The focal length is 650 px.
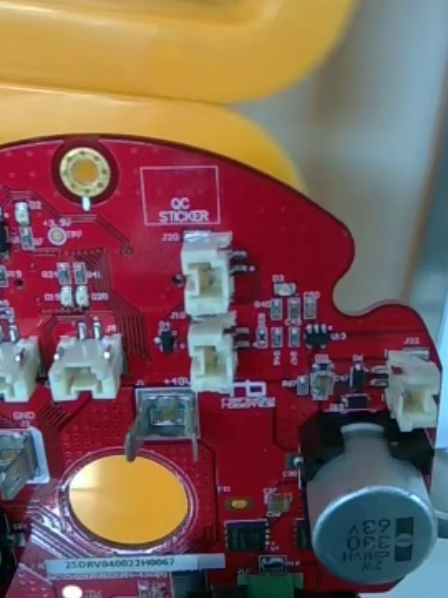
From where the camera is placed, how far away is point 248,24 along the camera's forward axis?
0.419ft

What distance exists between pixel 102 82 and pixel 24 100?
0.016 meters

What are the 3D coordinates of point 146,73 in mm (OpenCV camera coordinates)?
(-15, -45, 131)

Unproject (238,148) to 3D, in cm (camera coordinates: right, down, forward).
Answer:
(0.3, -3.1, 13.7)

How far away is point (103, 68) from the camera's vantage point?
13.1 centimetres

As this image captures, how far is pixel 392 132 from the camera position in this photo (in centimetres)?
20.3

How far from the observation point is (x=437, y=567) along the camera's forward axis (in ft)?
0.917

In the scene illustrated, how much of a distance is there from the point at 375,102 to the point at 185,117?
89 mm

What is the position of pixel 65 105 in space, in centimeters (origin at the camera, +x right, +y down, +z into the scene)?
(-3.1, -3.9, 13.3)

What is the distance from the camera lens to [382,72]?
0.196 m

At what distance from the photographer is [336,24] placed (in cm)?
12.7

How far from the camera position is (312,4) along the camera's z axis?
12.6 centimetres

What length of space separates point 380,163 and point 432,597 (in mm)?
201

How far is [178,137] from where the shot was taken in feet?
0.445

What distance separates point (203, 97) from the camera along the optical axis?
0.133 meters

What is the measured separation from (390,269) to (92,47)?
0.131 m
